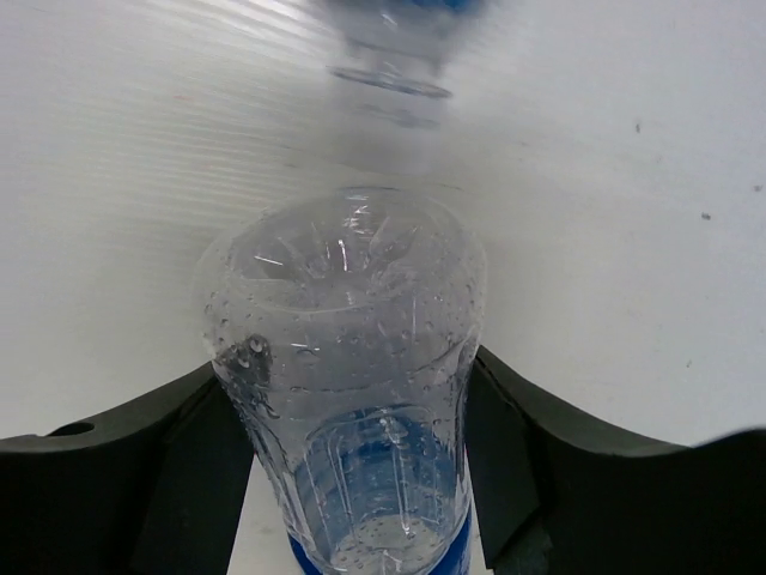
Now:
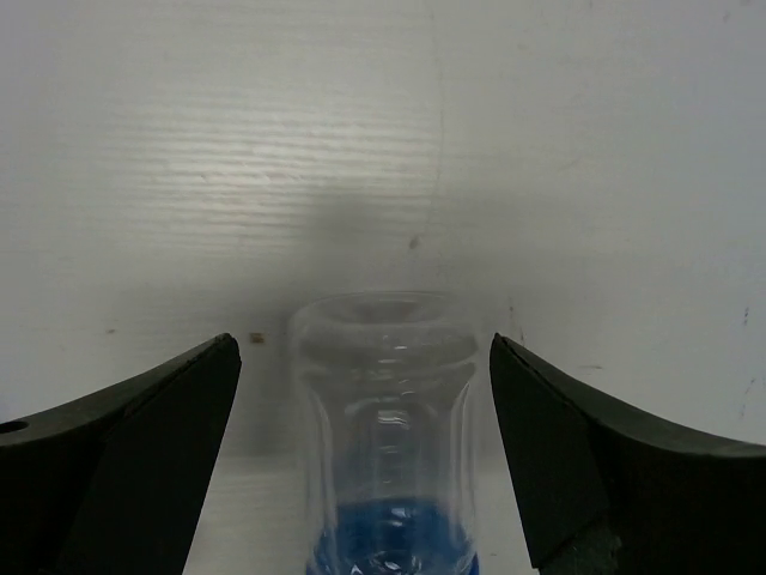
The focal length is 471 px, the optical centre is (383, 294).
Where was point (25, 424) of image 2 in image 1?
on the gripper
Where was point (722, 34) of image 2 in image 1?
out of view
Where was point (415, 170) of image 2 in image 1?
out of view
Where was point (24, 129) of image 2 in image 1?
out of view
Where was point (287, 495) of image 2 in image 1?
out of view
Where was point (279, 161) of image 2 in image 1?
out of view
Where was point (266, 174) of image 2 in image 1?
out of view
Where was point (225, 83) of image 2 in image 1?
out of view
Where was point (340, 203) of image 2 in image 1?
out of view
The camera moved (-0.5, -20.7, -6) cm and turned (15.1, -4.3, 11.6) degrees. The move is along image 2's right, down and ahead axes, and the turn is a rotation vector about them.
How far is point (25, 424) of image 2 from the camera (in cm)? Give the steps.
Match in image 1: it moves with the camera, so can't triangulate
Estimated depth: about 7.9 cm
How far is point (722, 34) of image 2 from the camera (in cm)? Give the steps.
Match in image 1: out of view, so can't triangulate
Estimated depth: about 19.1 cm
